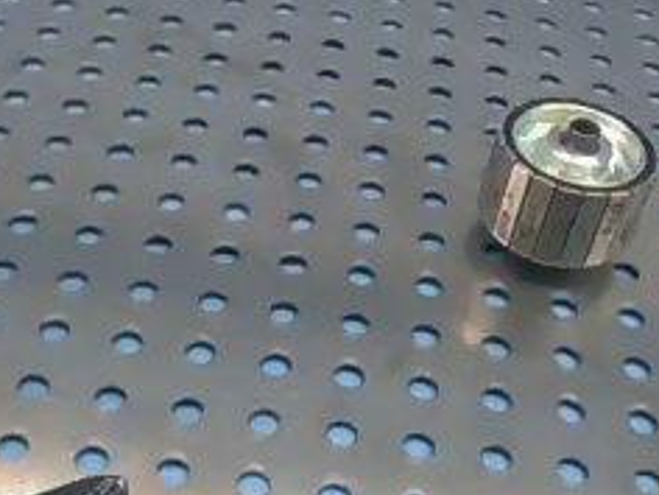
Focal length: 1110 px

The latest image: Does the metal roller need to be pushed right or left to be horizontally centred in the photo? left
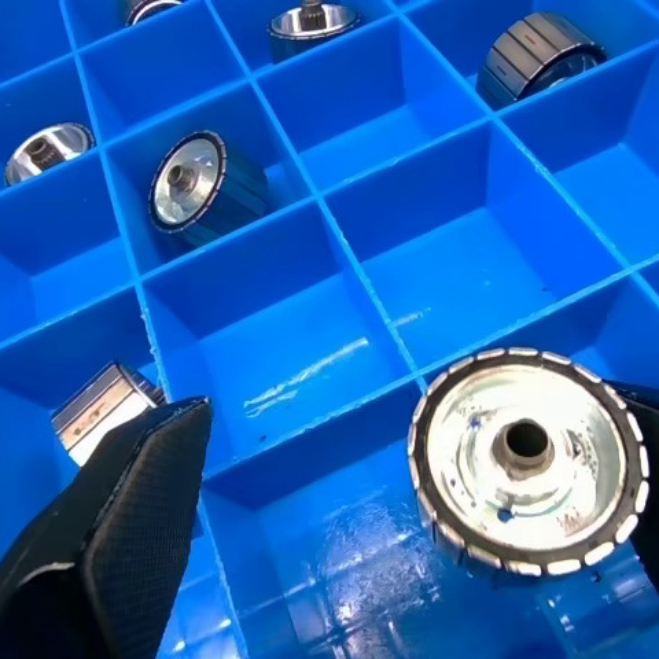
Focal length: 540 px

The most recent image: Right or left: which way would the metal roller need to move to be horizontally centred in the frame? left
